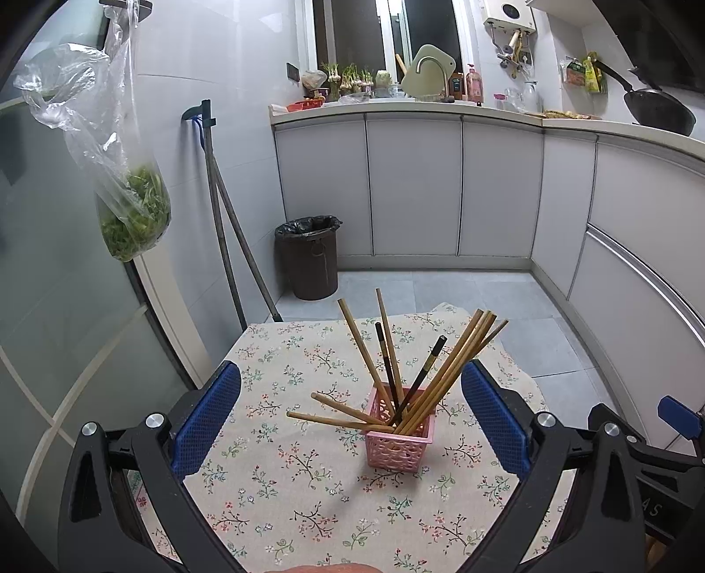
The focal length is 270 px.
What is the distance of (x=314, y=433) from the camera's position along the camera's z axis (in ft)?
1.16

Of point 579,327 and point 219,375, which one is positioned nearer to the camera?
point 219,375

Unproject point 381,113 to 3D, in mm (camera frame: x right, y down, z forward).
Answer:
(117, -708, 934)

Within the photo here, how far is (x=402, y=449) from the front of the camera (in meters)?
0.26

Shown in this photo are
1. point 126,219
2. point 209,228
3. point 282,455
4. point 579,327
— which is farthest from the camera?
point 579,327

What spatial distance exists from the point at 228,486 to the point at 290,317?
2.643 feet

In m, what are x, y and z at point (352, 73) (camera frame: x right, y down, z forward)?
(0.002, -1.325, 1.295)

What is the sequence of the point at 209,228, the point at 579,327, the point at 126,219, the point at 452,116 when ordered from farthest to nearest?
the point at 452,116 > the point at 579,327 > the point at 209,228 > the point at 126,219

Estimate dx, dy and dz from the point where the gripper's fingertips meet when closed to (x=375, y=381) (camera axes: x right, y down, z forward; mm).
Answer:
(27, 76, 179)

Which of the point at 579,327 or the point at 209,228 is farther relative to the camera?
the point at 579,327

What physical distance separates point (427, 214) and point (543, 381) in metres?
0.83

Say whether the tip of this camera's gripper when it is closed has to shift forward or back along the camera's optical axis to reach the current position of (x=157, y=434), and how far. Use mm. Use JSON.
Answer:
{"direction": "back", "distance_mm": 75}

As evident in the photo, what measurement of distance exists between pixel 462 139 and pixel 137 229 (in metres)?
1.14

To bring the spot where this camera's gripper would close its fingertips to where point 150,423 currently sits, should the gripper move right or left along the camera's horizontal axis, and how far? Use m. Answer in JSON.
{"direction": "left", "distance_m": 0.061}

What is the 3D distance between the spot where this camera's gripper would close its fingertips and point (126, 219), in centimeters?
26.0

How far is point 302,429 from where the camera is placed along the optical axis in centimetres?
35.9

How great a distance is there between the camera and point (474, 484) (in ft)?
0.84

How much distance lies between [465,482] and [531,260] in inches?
48.94

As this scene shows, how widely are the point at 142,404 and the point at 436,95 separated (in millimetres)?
1718

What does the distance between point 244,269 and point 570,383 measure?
1155mm

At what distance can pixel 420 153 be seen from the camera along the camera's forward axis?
1.00 meters

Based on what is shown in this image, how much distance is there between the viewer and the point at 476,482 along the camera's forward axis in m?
0.26

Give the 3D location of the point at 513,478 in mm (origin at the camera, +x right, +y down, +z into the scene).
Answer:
(214, 253, 246)

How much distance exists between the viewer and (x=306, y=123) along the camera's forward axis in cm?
98.9

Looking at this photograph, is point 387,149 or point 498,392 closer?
point 498,392

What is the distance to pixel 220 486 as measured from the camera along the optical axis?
0.27 metres

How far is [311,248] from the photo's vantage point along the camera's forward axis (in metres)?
1.02
